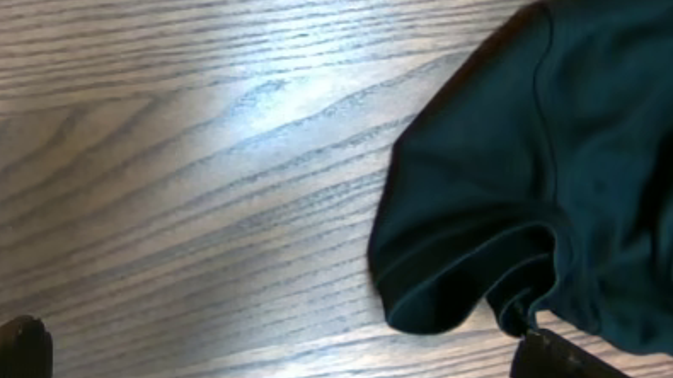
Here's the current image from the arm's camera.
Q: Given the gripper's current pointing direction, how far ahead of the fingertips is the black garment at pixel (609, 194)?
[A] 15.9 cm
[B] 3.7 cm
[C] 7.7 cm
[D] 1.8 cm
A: A
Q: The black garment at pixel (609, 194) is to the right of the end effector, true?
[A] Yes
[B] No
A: A
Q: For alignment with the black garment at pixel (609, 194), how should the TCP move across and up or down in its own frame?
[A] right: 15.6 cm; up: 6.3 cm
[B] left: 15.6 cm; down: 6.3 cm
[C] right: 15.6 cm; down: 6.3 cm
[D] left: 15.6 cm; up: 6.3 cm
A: C
